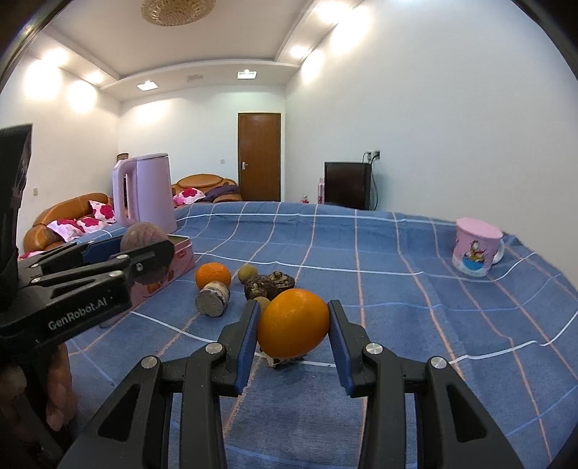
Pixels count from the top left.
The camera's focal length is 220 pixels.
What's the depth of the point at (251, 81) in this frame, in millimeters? about 3494 millimeters
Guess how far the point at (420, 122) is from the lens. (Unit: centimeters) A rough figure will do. about 106 centimeters
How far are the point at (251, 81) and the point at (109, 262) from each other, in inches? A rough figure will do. about 190 inches
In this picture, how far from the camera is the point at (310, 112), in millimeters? about 2745 millimeters
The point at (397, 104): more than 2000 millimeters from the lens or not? no
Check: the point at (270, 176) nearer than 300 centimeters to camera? no
